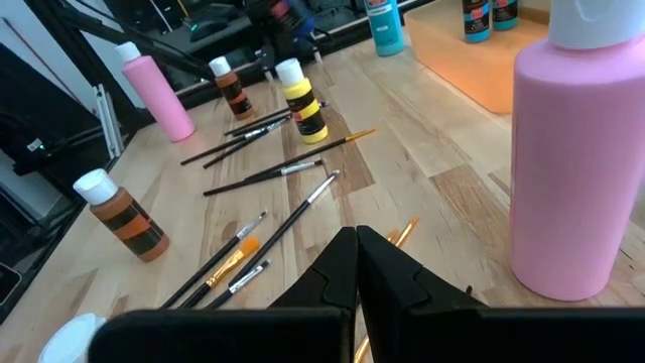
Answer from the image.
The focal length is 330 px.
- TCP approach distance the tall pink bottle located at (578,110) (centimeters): 2.4
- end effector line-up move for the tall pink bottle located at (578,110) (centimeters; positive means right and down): (+8.1, -3.8)
